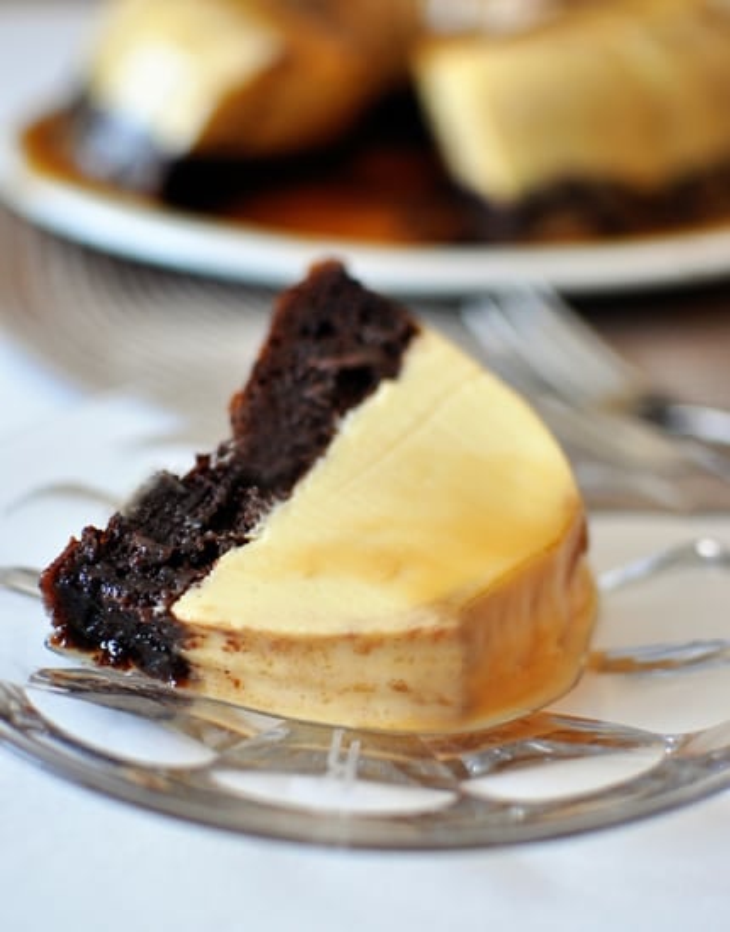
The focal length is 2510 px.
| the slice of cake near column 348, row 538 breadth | 76 millimeters |
